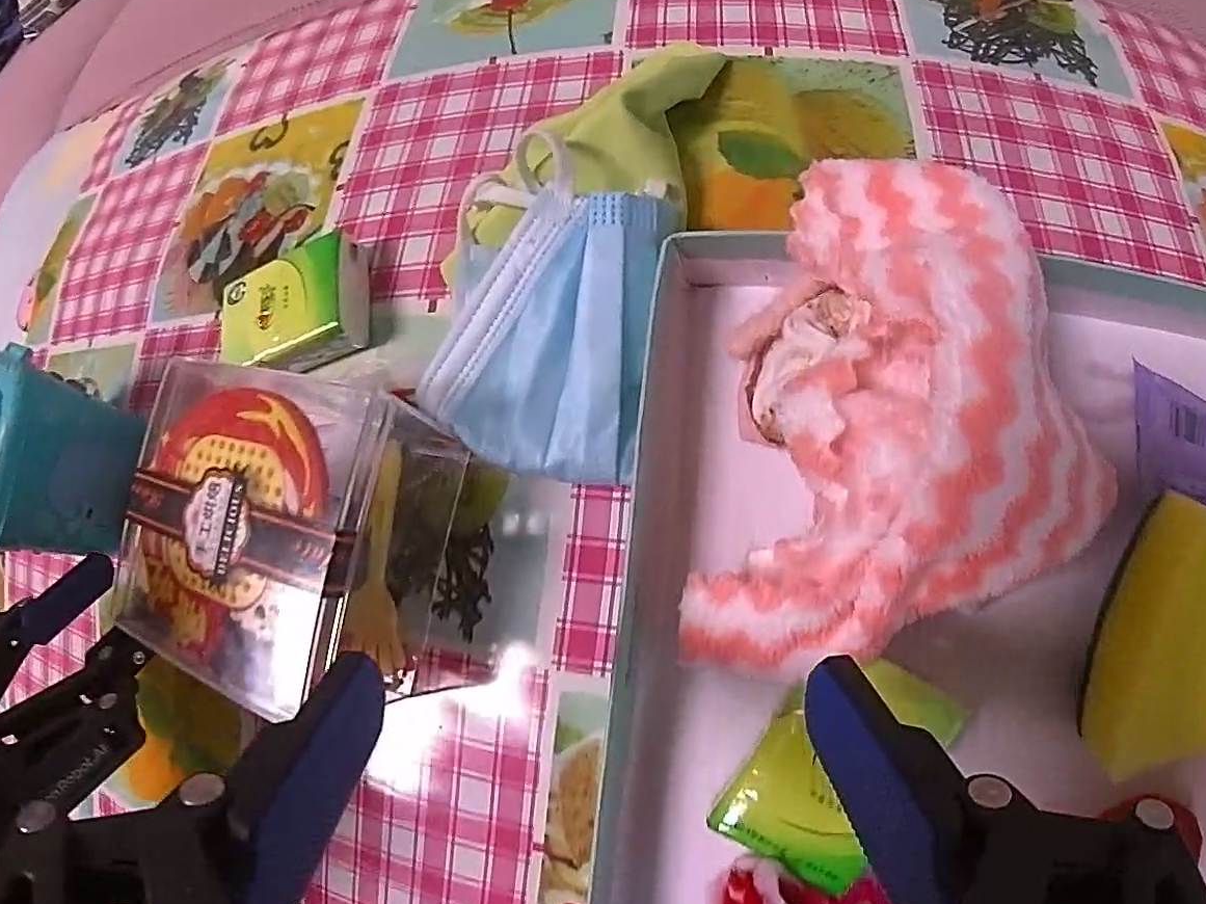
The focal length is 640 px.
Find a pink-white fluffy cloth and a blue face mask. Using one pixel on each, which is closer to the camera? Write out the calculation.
Pink-white fluffy cloth: at (898, 374), depth ≈ 12.6 cm
Blue face mask: at (539, 365), depth ≈ 18.6 cm
Depths: 12.6 < 18.6
Closer to the camera: pink-white fluffy cloth
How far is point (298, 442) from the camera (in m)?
0.163
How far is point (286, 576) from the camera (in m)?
0.154
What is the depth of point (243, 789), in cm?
7.0
